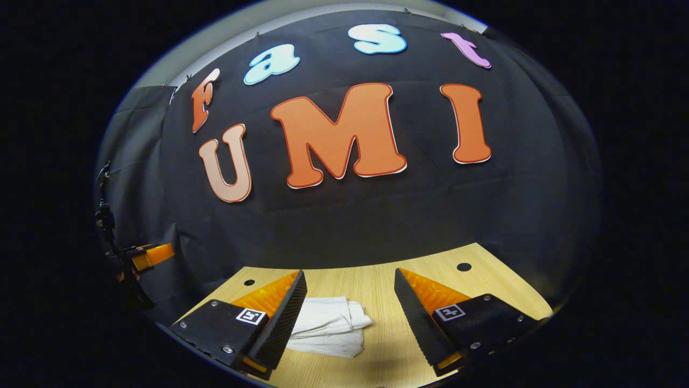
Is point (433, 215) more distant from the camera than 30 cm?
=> yes
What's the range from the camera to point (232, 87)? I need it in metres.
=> Looks like 0.429 m.
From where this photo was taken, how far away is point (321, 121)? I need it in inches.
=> The depth is 17.8 in.
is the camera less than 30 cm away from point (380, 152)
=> no
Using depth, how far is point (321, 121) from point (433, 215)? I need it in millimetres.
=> Roughly 503 mm.
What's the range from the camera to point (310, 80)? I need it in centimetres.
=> Around 41.5 cm.
